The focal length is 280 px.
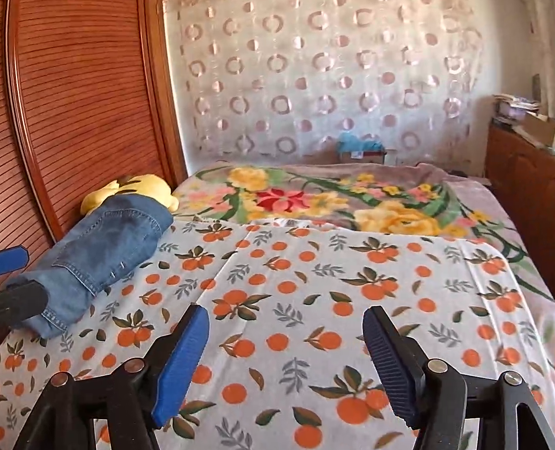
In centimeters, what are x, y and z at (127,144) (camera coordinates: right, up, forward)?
(-62.5, 34.4, 105.1)

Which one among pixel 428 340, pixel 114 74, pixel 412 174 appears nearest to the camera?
pixel 428 340

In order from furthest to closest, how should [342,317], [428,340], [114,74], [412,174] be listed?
[412,174] > [114,74] > [342,317] > [428,340]

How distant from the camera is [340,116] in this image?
6.623 ft

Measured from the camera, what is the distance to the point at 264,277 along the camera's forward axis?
40.9cm

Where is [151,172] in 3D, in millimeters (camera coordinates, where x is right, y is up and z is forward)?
(-581, 246, 1225)

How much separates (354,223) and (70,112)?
42.61 inches

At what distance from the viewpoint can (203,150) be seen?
7.861 ft

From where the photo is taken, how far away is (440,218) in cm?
99.8

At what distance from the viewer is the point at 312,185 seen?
4.280 feet

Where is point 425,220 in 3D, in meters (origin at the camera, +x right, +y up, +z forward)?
(0.563, 0.022, 0.995)

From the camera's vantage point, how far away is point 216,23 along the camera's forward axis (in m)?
1.80

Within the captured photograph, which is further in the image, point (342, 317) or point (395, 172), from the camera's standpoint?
point (395, 172)

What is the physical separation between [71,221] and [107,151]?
311mm

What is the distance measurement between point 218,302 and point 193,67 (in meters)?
2.24

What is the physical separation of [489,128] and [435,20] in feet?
2.95

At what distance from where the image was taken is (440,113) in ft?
5.78

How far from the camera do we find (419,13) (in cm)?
144.2

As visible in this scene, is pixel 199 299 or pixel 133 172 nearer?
pixel 199 299

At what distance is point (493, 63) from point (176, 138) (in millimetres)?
2268

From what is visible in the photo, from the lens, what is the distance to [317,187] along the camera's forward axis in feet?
4.24

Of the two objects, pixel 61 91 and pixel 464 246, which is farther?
pixel 61 91

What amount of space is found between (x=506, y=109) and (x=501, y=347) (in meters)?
1.98
